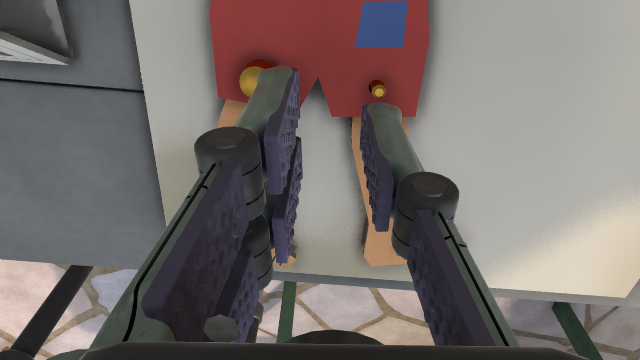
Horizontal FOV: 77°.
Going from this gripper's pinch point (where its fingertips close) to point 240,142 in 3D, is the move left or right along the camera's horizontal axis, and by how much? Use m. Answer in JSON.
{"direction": "left", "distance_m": 0.021}

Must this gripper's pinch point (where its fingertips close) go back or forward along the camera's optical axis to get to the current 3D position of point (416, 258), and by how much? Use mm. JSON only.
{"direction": "back", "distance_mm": 40}

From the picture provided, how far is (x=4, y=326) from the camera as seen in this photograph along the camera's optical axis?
5.383ft

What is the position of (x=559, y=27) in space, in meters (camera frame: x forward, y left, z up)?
(0.175, -0.104, 0.067)

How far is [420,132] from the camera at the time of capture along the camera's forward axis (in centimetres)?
20.4

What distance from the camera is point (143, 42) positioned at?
7.21 inches

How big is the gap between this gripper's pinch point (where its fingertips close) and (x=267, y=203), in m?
0.030

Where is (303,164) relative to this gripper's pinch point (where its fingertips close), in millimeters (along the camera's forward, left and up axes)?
(84, 12, -1)

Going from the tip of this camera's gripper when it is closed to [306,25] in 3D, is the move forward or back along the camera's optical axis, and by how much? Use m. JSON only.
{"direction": "forward", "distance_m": 0.031}

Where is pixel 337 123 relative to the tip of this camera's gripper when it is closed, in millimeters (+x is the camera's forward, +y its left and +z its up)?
(70, -5, 19)

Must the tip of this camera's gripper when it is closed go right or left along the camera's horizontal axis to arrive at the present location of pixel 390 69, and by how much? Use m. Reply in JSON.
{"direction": "right", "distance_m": 0.027}

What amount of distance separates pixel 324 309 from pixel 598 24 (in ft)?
4.839

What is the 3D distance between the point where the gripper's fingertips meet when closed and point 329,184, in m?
0.092

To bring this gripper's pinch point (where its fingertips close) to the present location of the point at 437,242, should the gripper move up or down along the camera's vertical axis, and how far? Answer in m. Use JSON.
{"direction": "down", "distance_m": 0.023}

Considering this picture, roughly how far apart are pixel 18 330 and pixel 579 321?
216.3 cm

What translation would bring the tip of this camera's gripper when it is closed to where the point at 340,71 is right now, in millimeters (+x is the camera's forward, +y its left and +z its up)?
(41, -5, 37)

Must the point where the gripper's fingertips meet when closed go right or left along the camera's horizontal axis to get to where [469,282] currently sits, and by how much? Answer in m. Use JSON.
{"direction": "right", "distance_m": 0.024}

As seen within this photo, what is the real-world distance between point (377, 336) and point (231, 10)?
163.5cm

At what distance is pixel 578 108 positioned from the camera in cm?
19.5

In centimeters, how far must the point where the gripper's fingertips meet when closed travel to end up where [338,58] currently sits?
5.6
